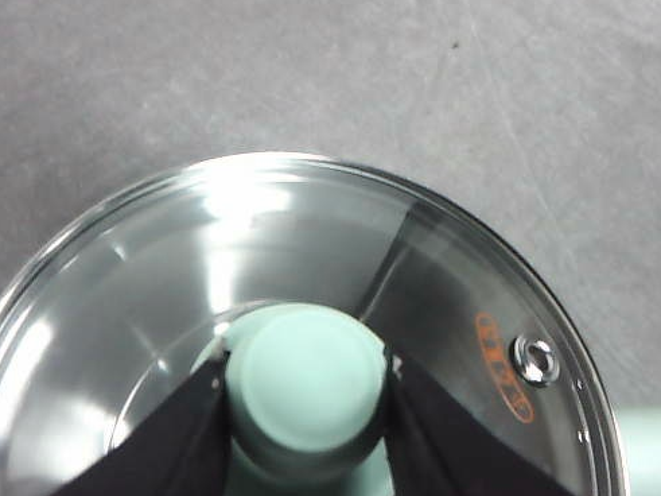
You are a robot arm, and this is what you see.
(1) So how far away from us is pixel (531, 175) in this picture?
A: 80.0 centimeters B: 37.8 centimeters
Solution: B
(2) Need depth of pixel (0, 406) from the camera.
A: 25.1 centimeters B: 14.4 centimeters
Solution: B
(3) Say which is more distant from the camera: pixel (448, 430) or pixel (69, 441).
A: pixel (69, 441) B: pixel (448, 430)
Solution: A
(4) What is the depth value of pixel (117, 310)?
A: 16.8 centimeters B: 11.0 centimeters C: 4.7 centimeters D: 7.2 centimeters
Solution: A
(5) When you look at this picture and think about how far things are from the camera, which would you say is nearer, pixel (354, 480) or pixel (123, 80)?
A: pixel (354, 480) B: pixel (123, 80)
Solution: A
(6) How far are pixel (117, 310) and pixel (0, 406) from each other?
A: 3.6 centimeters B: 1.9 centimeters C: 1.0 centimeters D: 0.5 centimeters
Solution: A
